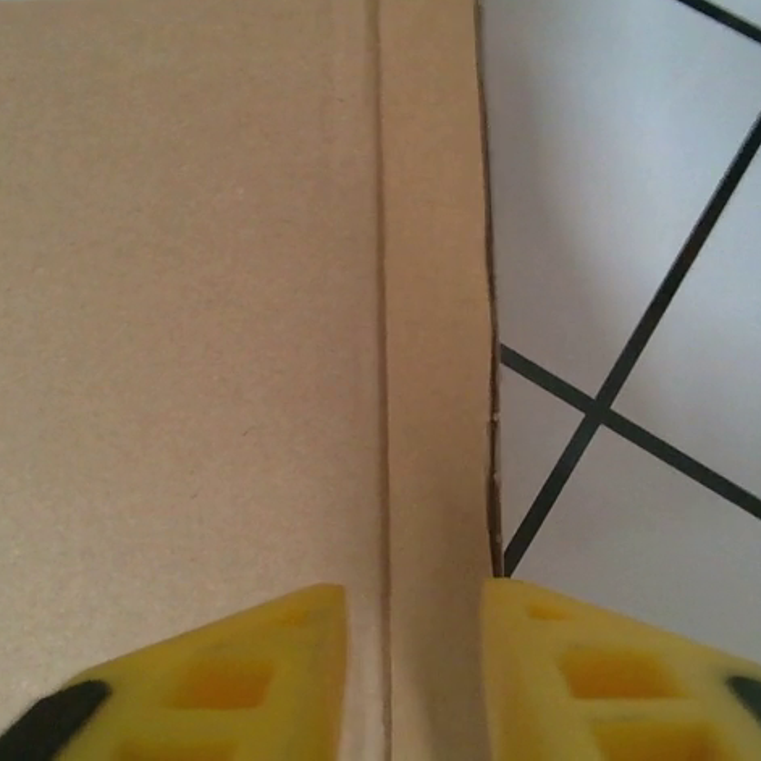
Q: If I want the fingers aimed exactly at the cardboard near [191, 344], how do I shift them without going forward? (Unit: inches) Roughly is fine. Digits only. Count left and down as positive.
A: (+2, -1)
